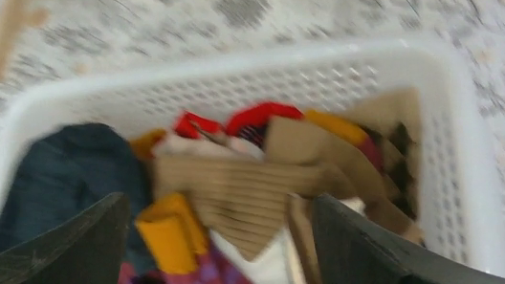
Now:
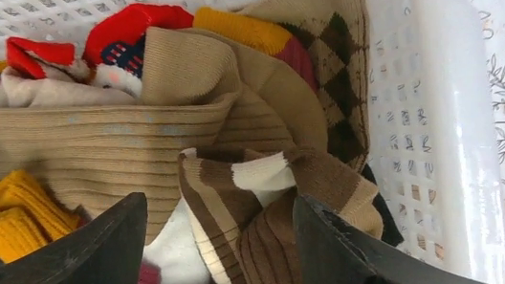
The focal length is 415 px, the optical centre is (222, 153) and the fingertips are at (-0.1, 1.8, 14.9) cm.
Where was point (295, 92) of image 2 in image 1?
[366, 170]
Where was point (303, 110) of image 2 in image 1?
[372, 184]
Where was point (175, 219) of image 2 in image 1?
[274, 246]
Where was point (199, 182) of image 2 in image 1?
[299, 215]
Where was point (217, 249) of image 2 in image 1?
[304, 270]
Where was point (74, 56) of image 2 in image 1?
[217, 129]
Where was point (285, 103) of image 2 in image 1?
[359, 178]
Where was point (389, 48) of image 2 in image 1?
[435, 144]
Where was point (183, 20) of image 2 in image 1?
[296, 115]
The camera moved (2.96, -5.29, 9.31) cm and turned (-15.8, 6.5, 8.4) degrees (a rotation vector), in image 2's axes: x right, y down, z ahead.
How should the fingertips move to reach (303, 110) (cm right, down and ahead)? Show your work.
Same point in image 1: (372, 184)
Lens distortion: small
Without the rotation = (372, 184) rotated by (15.8, -6.5, -8.4) degrees = (318, 51)
Parallax in y = 51 - 110 = -59 px
Pixels from centre = 51 - 153 = -102 px
Depth = (focal length * move down - pixels from centre * move ahead) / parallax = (415 * (-5.29) - (-102) * 9.31) / (-59) = (-2195.35 - (-949.62)) / (-59) = -1245.73 / (-59) = 21.1 cm
Right of the camera = (x - centre x) * depth / focal length = (303 - 222) * 21.1 / 415 = 4.1 cm
Down from the camera = (y - centre y) * depth / focal length = (110 - 153) * 21.1 / 415 = -2.2 cm
From the fingertips = (right, down, depth) - fingertips = (4.1, -2.2, 21.1) - (-0.1, 1.8, 14.9) = (4.2, -4.0, 6.2) cm
If I closed now, would that point be between the fingertips? no
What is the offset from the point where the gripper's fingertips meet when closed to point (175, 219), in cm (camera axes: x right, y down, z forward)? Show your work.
Same point in image 1: (274, 246)
Lens distortion: small
Without the rotation = (274, 246) rotated by (15.8, -6.5, -8.4) degrees = (230, 125)
Parallax in y = 125 - 219 = -94 px
Pixels from centre = 125 - 153 = -28 px
Depth = (focal length * move down - pixels from centre * move ahead) / parallax = (415 * (-5.29) - (-28) * 9.31) / (-94) = (-2195.35 - (-260.68)) / (-94) = -1934.67 / (-94) = 20.6 cm
Right of the camera = (x - centre x) * depth / focal length = (175 - 222) * 20.6 / 415 = -2.3 cm
Down from the camera = (y - centre y) * depth / focal length = (219 - 153) * 20.6 / 415 = 3.3 cm
From the fingertips = (right, down, depth) - fingertips = (-2.3, 3.3, 20.6) - (-0.1, 1.8, 14.9) = (-2.2, 1.5, 5.7) cm
If I closed now, would that point be between the fingertips? no
